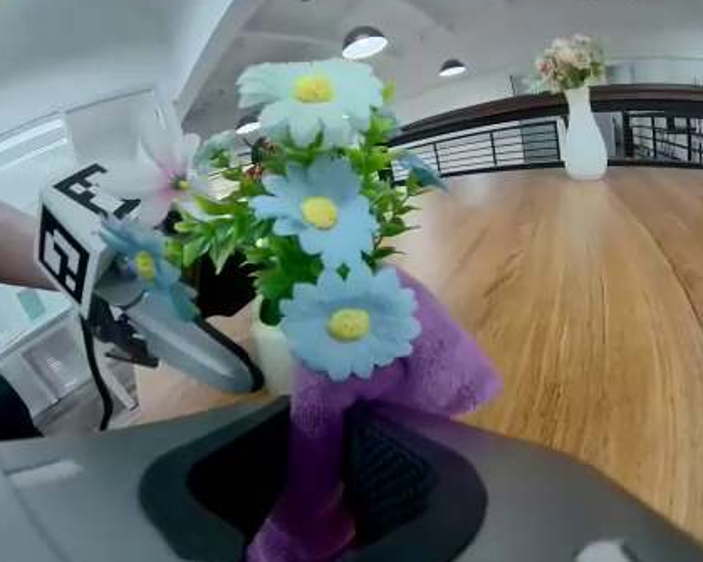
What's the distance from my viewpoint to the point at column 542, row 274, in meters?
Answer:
0.225 metres
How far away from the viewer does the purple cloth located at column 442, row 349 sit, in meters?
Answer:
0.107 metres
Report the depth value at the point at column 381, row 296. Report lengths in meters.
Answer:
0.095 metres
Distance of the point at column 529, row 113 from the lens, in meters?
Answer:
0.640 metres
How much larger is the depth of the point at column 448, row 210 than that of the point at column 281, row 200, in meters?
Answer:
0.401 metres
